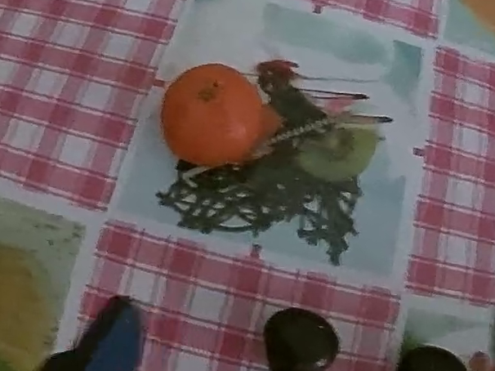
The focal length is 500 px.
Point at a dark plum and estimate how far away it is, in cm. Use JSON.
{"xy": [300, 344], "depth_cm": 16.7}
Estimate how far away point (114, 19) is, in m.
0.216
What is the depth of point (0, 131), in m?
0.188
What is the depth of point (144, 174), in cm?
19.6
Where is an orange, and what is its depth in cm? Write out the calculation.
Location: (216, 115)
Opposite edges: (170, 151), (256, 85)
Size in the image = sqrt((256 - 170)^2 + (151 - 85)^2) = 108 px
Real size ≈ 4.0 cm
Distance from the camera = focal length * real size / size in the image = 500 * 4.0 / 108 = 18.5 cm
